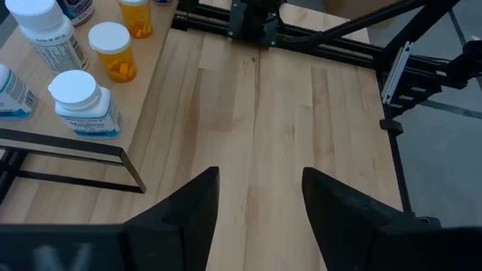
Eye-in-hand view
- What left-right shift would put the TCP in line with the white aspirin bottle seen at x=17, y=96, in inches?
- For the white aspirin bottle seen at x=17, y=96: 10.1 inches left.
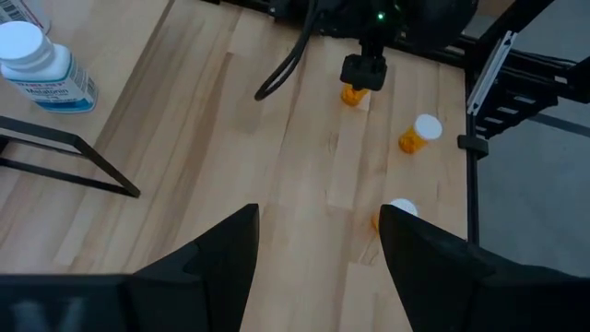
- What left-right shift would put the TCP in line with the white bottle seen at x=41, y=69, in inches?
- For the white bottle seen at x=41, y=69: 9.0 inches left.
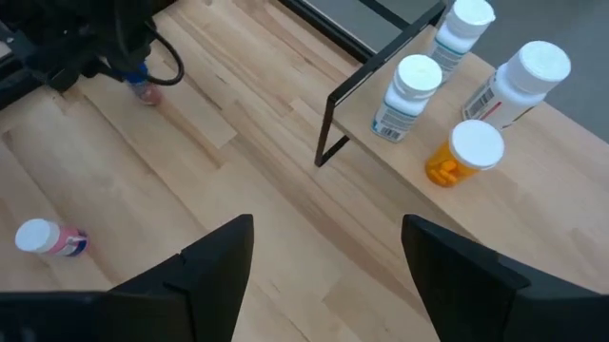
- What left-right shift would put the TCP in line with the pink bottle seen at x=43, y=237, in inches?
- For the pink bottle seen at x=43, y=237: 12.4 inches left.
